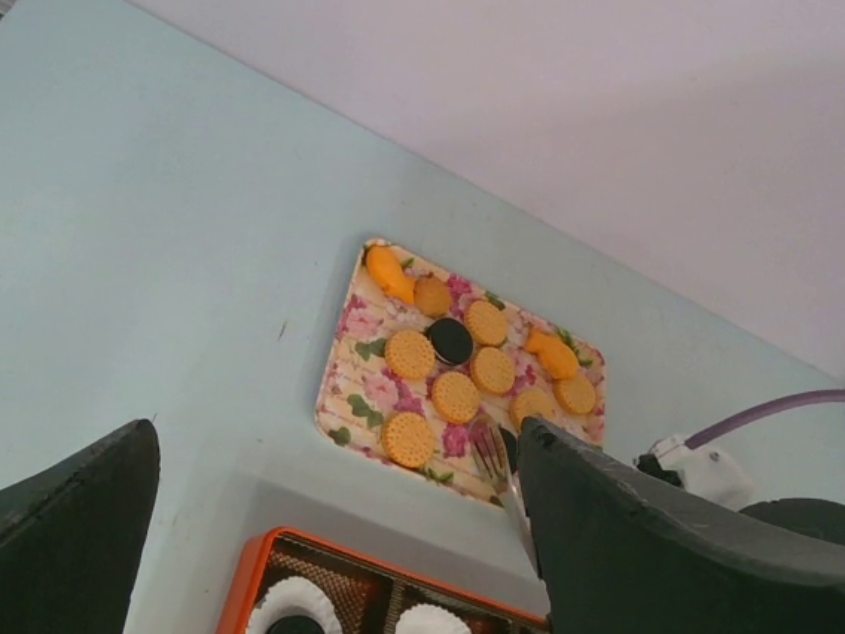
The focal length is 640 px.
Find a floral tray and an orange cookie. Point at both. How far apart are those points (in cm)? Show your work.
Floral tray: pixel (365, 392), depth ≈ 55.6 cm
Orange cookie: pixel (457, 398), depth ≈ 58.2 cm
Difference in the image plane ≈ 8.5 cm
Depth difference = 58.2 - 55.6 = 2.6 cm
Straight-line distance = sqrt(difference in the image plane^2 + depth difference^2) = sqrt(8.5^2 + 2.6^2) = 8.9 cm
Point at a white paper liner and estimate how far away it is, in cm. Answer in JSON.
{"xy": [295, 596], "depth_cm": 46.1}
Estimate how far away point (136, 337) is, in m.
0.493
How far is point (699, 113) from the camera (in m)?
0.578
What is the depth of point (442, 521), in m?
0.545
